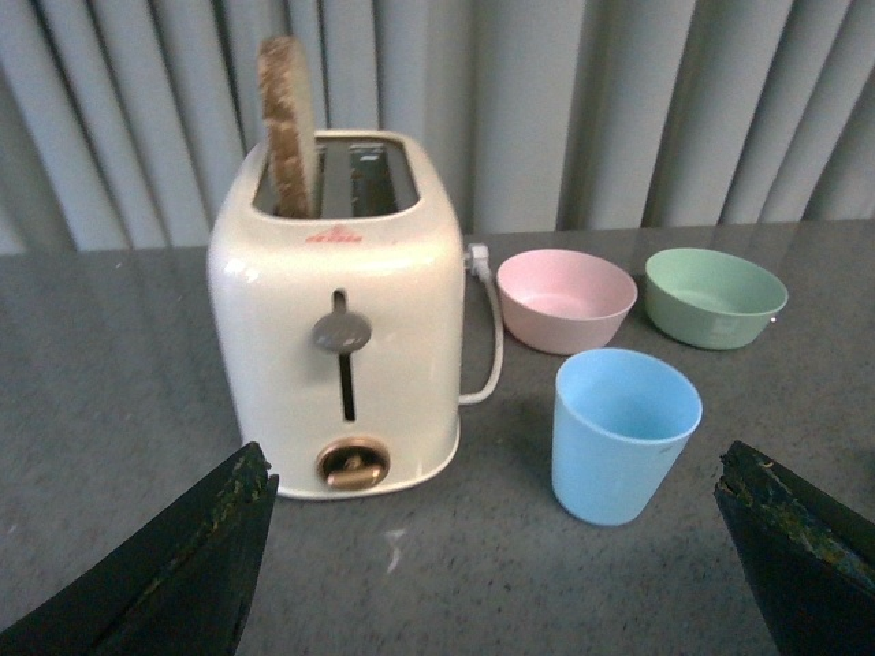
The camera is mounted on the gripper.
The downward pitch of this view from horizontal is 35 degrees.
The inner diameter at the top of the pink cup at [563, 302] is 11.1 cm.
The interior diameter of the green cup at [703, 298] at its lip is 11.6 cm.
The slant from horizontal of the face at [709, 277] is 70 degrees.
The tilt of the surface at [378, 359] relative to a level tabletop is 89 degrees.
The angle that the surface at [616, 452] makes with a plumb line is 8 degrees.
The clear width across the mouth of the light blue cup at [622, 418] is 7.1 cm.
